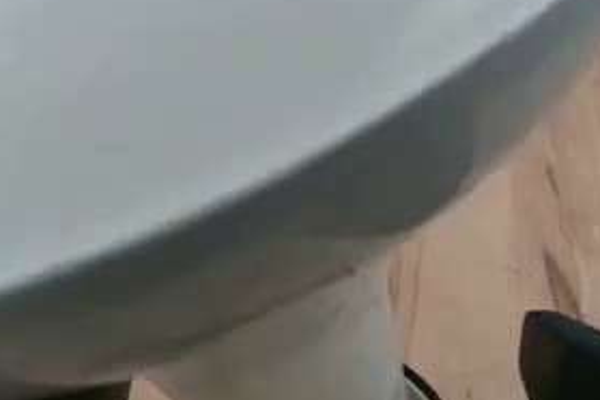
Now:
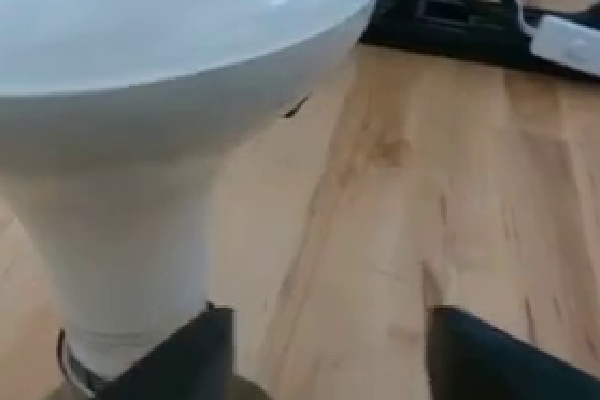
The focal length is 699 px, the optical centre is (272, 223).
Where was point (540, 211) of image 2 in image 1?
out of view
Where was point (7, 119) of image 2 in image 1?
moved
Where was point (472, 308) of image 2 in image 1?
out of view
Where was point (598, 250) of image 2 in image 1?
out of view
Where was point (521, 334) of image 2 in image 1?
out of view
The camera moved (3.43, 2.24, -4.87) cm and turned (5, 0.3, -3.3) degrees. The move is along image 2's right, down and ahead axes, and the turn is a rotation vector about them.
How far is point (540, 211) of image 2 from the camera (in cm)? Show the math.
In image 1: out of view, so can't triangulate
Depth by eye ≈ 35.6 cm
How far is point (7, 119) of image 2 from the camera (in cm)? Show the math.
In image 1: it moved, so can't triangulate
Depth by eye ≈ 8.3 cm
